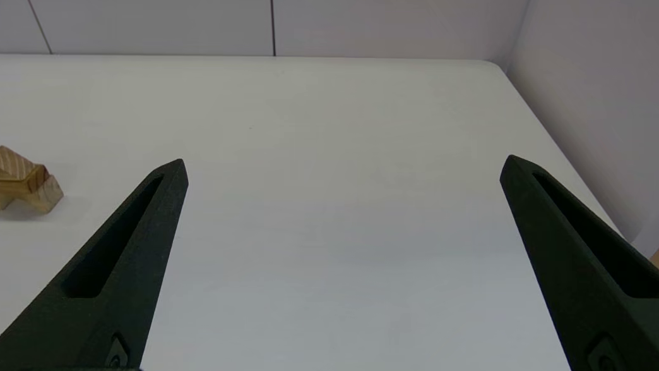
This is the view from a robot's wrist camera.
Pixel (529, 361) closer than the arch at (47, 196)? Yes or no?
Yes.
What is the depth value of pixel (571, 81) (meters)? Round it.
0.52 meters.
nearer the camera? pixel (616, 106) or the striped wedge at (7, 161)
The striped wedge at (7, 161).
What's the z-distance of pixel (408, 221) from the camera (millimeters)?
392 millimeters.
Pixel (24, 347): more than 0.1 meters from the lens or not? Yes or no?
No.
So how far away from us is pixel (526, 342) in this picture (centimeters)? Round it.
30 centimeters.
